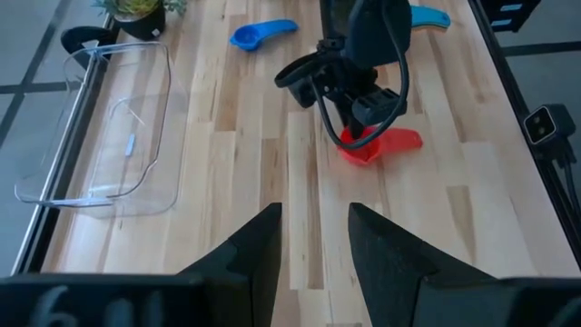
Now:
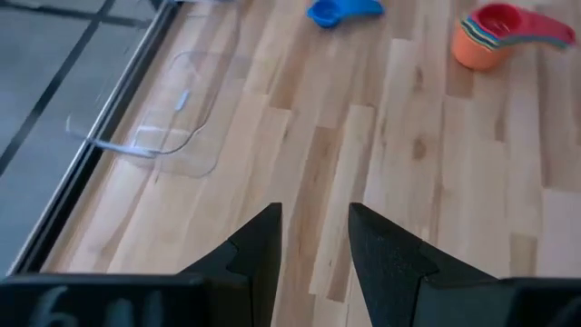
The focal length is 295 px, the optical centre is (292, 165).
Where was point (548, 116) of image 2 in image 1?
[451, 85]
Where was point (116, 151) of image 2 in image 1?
[73, 206]
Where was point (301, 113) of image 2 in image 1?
[246, 130]
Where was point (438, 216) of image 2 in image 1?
[384, 189]
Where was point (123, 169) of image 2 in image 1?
[83, 224]
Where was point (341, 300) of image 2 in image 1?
[321, 287]
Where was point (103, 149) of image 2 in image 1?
[58, 209]
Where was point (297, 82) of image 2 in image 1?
[235, 104]
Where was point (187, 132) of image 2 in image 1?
[142, 171]
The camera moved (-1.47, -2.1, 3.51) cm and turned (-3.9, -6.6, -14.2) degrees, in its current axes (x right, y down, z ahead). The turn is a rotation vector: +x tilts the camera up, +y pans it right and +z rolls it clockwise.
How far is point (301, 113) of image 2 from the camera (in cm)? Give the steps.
In image 1: (246, 130)
Lens distortion: small
With the camera's turn undone = (246, 130) rotated by (3.9, 6.6, 14.2) degrees = (292, 104)
Disparity in x = 292 − 301 = -9 px, too small to triangulate
Estimated depth ≈ 45.9 cm
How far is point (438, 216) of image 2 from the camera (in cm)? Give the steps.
In image 1: (384, 189)
Lens distortion: small
With the camera's turn undone = (384, 189) rotated by (3.9, 6.6, 14.2) degrees = (415, 197)
Disparity in x = 415 − 438 = -23 px
Pixels from centre = 415 − 292 = 123 px
Depth = (focal length × move right − pixels from centre × move ahead) / disparity = (295 × (-1.47) − 123 × 3.51) / (-23) = (-433.65 − 431.73) / (-23) = -865.38 / (-23) = 37.6 cm
